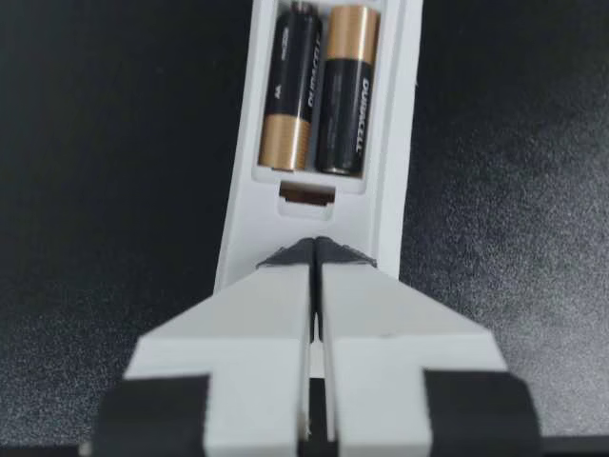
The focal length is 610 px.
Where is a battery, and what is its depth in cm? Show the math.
Location: (297, 45)
Endpoints: (269, 82), (317, 88)
Size in pixels = sqrt((317 - 269)**2 + (88 - 82)**2) = 48 px
True size ~ 1.5 cm
Depth = focal length * true size / size in pixels = 610 * 1.5 / 48 = 19.1 cm
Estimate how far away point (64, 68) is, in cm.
20.2
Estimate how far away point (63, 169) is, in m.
0.200
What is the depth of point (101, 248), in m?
0.198
